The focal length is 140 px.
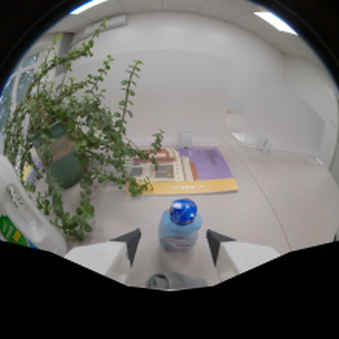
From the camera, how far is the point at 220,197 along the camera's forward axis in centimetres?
27.6

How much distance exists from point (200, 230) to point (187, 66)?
0.395 metres

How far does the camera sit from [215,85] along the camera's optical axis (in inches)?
12.67

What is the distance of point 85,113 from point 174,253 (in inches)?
11.39

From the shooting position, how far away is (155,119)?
0.380m

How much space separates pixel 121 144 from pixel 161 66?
247 mm

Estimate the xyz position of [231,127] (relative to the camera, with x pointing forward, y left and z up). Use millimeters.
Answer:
(649, -332, 225)

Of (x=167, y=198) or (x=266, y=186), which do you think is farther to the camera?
(x=266, y=186)

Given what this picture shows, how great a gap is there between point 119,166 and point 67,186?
167mm

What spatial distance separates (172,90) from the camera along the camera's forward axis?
329 millimetres

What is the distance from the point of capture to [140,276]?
0.148 metres

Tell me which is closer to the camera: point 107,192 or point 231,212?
point 231,212

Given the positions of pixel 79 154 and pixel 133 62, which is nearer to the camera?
pixel 79 154

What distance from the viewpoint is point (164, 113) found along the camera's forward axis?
1.214ft

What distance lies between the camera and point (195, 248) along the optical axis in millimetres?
189

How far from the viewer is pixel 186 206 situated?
0.126 metres

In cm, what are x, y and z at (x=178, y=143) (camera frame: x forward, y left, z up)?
(42.9, -3.0, 8.5)

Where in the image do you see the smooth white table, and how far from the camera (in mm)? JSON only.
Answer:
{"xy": [268, 212], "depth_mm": 232}
